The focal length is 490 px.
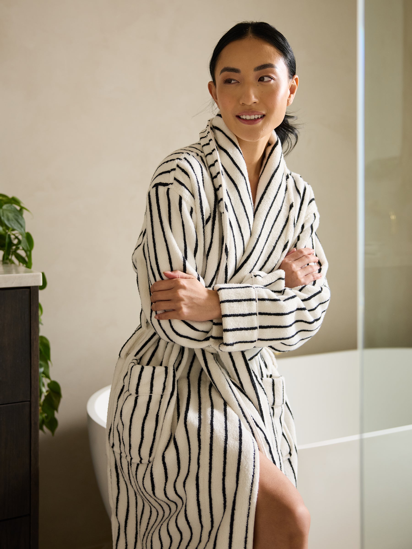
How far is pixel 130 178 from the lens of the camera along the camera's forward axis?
2100mm

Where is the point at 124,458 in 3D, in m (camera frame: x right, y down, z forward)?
(-0.18, 0.40, 1.08)

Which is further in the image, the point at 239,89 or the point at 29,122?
the point at 29,122

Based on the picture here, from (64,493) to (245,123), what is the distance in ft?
5.52

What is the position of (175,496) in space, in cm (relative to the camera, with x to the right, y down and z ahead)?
(-6, 45, 101)

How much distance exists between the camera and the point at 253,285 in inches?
42.7

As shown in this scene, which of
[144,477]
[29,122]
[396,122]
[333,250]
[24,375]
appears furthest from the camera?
[333,250]

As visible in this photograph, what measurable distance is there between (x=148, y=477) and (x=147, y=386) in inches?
7.3

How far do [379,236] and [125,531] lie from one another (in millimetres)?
879

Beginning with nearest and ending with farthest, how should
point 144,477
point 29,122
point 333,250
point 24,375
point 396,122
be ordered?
1. point 396,122
2. point 144,477
3. point 24,375
4. point 29,122
5. point 333,250

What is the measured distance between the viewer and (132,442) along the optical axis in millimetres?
1028

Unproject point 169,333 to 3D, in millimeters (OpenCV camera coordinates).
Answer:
(-79, 126, 1052)

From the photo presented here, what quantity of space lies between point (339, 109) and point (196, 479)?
213cm

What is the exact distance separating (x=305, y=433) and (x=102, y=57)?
1.88 m

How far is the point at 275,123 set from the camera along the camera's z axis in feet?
3.92

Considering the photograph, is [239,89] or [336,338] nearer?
[239,89]

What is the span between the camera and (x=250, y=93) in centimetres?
113

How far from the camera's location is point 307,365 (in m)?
2.39

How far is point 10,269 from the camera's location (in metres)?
1.37

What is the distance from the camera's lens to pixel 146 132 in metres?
2.11

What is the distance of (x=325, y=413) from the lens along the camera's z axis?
240cm

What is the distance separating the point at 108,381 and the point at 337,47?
1973mm

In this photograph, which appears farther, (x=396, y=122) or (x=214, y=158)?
(x=214, y=158)
